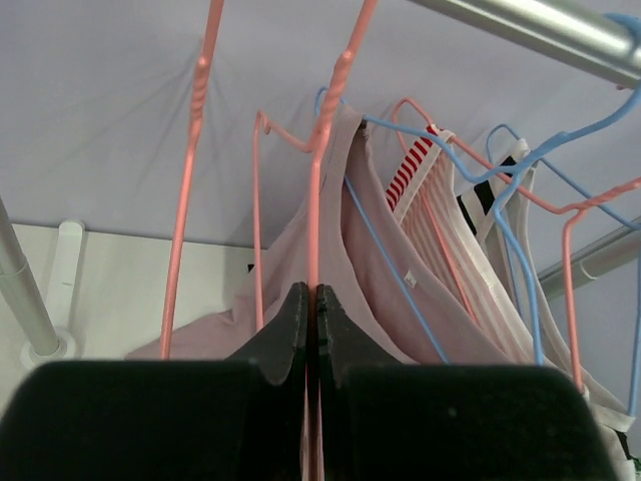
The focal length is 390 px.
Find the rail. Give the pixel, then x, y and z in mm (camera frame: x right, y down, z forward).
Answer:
[531, 22], at (82, -87, 152)

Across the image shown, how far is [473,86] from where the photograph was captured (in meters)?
0.414

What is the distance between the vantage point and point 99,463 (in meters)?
0.029

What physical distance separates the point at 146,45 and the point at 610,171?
634 millimetres

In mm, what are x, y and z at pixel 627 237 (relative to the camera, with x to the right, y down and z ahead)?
(273, -5, 345)

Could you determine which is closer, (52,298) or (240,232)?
(52,298)

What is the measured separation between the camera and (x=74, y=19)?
31.5 cm

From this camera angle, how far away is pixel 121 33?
0.328 m

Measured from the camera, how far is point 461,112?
0.445 metres

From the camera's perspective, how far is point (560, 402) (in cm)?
3.2

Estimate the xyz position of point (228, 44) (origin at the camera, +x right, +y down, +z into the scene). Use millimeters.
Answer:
(-83, -178, 346)

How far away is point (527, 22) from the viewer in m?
0.152

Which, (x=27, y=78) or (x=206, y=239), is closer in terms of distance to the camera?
(x=27, y=78)

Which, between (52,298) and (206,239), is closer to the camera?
(52,298)

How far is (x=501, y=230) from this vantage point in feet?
1.378

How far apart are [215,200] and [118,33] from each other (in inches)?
9.73

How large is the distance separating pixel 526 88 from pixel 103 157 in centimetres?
48.5

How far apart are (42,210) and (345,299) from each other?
1.453 ft

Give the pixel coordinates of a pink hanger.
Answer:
(314,176)
